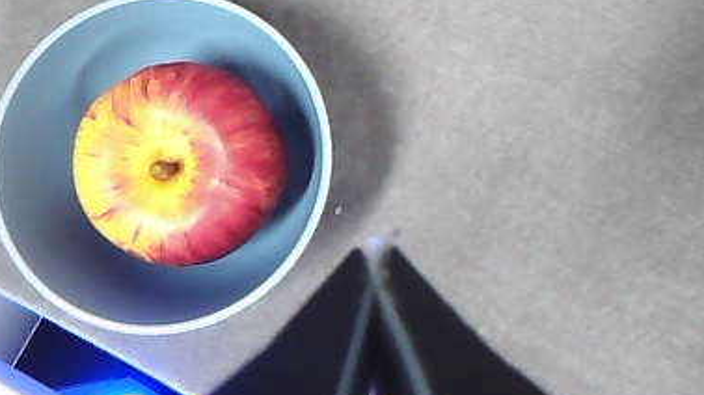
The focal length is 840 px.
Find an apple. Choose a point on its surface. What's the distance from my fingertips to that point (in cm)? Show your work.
Where the fingertips would meet: pixel (377, 269), depth ≈ 13.4 cm
Apple: pixel (179, 151), depth ≈ 28.6 cm
Ahead = object depth - fingertip depth = 28.6 - 13.4 = 15.2 cm
Right of the fingertips ≈ -6.7 cm
Down from the fingertips ≈ -1.1 cm
Total distance = sqrt(ahead^2 + right^2 + down^2) = sqrt(15.2^2 + (-6.7)^2 + (-1.1)^2) = 16.6 cm
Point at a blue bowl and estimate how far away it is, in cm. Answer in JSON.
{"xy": [129, 34], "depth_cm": 32.3}
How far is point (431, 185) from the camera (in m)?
0.35
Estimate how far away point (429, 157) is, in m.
0.35
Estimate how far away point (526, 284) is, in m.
0.34
